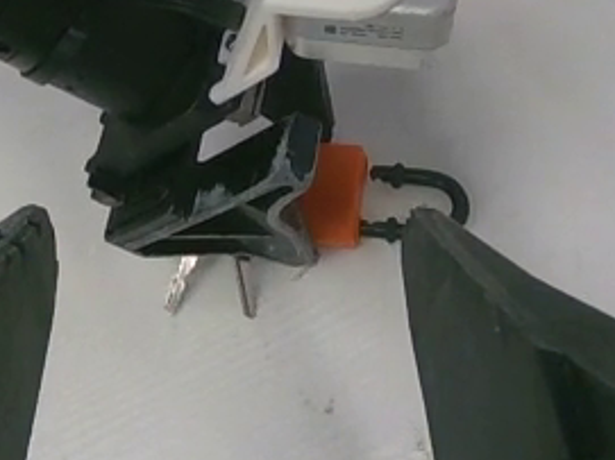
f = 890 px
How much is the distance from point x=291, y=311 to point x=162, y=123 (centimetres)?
They're about 12.1 centimetres apart.

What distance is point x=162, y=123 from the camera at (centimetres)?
It's about 26.6 centimetres away.

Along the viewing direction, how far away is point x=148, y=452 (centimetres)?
The depth is 35.3 centimetres.

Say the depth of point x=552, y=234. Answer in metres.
Close to 0.350 metres.

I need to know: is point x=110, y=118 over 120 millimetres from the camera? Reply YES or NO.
YES

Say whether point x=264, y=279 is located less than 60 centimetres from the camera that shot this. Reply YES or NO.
YES

